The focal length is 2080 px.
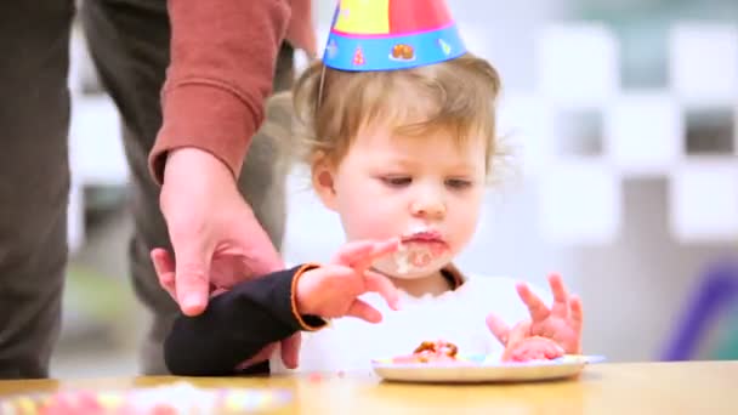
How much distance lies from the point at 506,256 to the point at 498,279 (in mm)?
2001

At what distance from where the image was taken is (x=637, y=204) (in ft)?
15.0

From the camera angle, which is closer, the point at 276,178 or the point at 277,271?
the point at 277,271

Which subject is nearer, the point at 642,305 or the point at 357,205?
the point at 357,205

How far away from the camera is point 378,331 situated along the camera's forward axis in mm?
2338

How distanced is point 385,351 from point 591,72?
7.77 feet

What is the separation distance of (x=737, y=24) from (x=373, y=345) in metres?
2.60

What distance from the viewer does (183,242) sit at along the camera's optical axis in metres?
1.85

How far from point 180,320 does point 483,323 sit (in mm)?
389

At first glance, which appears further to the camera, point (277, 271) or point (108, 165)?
point (108, 165)

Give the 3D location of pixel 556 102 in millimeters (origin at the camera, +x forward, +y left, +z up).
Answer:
(4526, -409, 229)

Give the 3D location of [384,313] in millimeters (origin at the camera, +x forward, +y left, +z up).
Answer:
(2325, -17, -119)

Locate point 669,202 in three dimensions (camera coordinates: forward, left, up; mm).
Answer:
(4605, -666, 12)

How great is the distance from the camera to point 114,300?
183 inches

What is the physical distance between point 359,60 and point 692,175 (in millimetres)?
2504

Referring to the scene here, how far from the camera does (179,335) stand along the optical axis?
2047 millimetres

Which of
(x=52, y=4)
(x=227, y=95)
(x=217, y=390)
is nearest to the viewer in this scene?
(x=217, y=390)

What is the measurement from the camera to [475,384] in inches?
64.9

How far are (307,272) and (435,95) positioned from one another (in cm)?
49

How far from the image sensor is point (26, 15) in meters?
2.57

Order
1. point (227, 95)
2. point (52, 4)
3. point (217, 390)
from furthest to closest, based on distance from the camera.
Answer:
1. point (52, 4)
2. point (227, 95)
3. point (217, 390)

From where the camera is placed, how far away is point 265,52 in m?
2.11

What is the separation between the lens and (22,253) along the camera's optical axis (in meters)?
2.71
